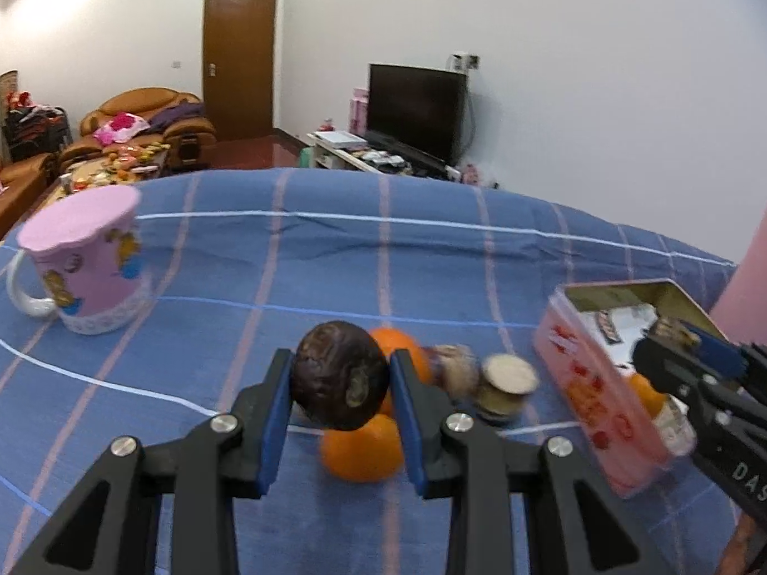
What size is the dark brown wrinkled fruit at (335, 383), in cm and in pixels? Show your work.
Physical size ≈ 3.5 cm
Edge pixels: (318, 422), (361, 328)
Size in the image = sqrt((361 - 318)^2 + (422 - 328)^2) = 103 px
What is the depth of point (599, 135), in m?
0.89
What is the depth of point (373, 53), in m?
1.99
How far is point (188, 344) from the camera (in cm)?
20.2
